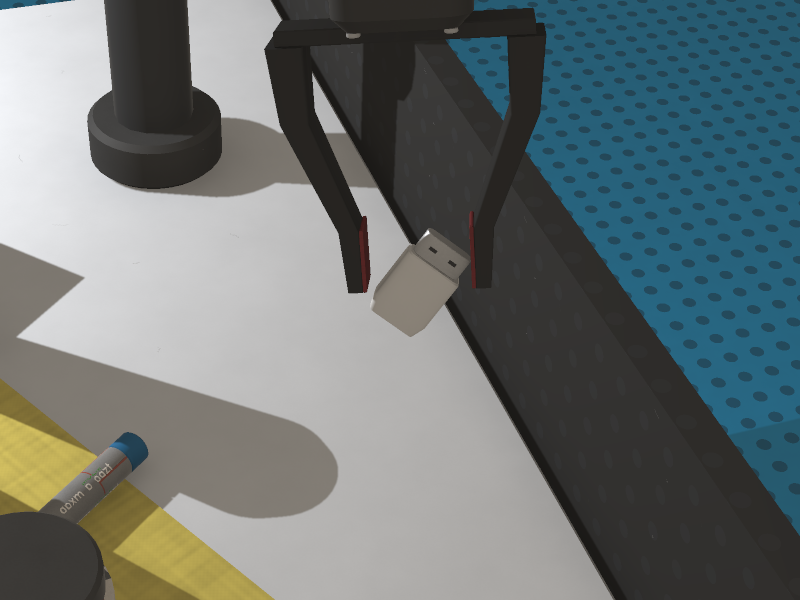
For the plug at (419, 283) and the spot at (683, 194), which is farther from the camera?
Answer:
The spot at (683, 194), by depth.
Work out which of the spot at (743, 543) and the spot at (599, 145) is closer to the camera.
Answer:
The nearer one is the spot at (743, 543).
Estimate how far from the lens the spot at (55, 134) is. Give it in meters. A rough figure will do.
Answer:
Around 1.1 m.
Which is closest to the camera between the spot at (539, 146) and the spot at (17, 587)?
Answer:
It's the spot at (17, 587).
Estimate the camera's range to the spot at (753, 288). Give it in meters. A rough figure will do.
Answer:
2.3 m or so.
